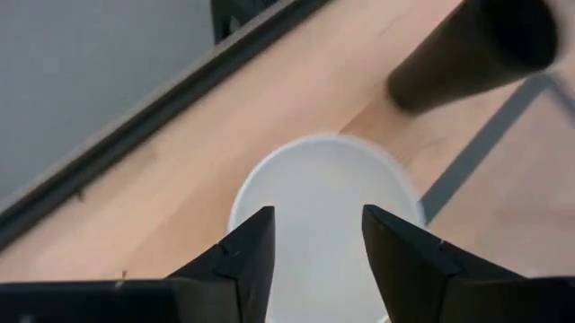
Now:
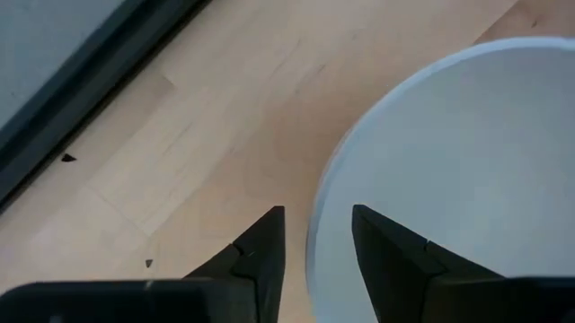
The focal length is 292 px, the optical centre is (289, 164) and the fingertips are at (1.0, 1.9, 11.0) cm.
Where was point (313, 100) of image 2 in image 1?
[243, 169]
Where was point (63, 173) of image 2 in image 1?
[74, 209]
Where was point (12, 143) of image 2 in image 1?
[51, 184]
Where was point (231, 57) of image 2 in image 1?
[197, 140]
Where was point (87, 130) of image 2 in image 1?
[98, 180]
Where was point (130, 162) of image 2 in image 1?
[121, 203]
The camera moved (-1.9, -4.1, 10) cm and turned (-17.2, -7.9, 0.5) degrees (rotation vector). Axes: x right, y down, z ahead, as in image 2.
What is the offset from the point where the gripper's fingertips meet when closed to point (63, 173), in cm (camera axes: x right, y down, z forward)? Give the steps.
Match in image 1: (74, 209)
Lens distortion: small
Corrected for the turn = (74, 209) rotated by (17.2, 7.9, -0.5) degrees = (131, 122)
Parallax in x = 131 - 63 = 68 px
Pixels from centre = 131 - 289 = -158 px
Depth = (focal length * move right - pixels from centre * move ahead) / parallax = (292 * (-1.9) - (-158) * 10) / 68 = (-554.8 - (-1580)) / 68 = 1025.2 / 68 = 15.1 cm
Right of the camera ~ -11.9 cm
Down from the camera ~ 0.5 cm
From the fingertips = (right, down, depth) - fingertips = (-11.9, 0.5, 15.1) - (1.0, 1.9, 11.0) = (-12.9, -1.4, 4.1) cm
Would the fingertips close on that exact spot? no
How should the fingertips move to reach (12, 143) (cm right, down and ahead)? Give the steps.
Match in image 1: (51, 184)
Lens distortion: small
Corrected for the turn = (51, 184) rotated by (17.2, 7.9, -0.5) degrees = (107, 99)
Parallax in x = 107 - 12 = 95 px
Pixels from centre = 107 - 289 = -182 px
Depth = (focal length * move right - pixels from centre * move ahead) / parallax = (292 * (-1.9) - (-182) * 10) / 95 = (-554.8 - (-1820)) / 95 = 1265.2 / 95 = 13.3 cm
Right of the camera ~ -12.8 cm
Down from the camera ~ -1.0 cm
From the fingertips = (right, down, depth) - fingertips = (-12.8, -1.0, 13.3) - (1.0, 1.9, 11.0) = (-13.8, -2.9, 2.3) cm
Would the fingertips close on that exact spot? no
